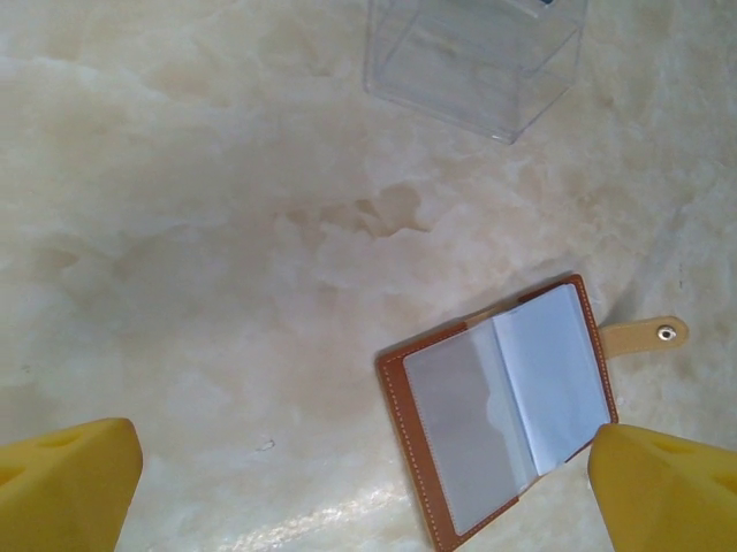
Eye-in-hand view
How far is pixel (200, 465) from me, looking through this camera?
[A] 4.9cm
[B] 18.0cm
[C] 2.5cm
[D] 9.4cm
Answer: [B]
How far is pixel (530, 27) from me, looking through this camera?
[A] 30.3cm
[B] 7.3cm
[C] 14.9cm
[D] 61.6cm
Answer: [A]
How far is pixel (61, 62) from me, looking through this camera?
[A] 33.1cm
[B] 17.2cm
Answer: [B]
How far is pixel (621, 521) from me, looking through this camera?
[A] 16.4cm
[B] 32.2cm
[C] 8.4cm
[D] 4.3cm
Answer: [C]
